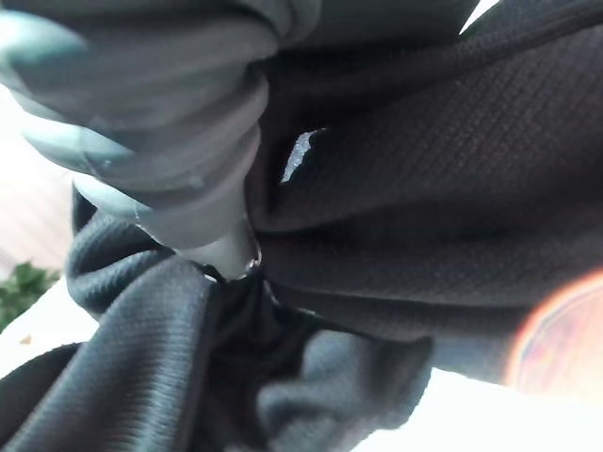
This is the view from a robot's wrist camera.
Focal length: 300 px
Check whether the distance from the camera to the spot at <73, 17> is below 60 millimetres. Yes
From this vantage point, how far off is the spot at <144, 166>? 60 millimetres
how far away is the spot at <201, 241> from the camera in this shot 73 millimetres
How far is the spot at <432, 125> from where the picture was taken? 71 millimetres
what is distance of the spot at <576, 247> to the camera 79 millimetres
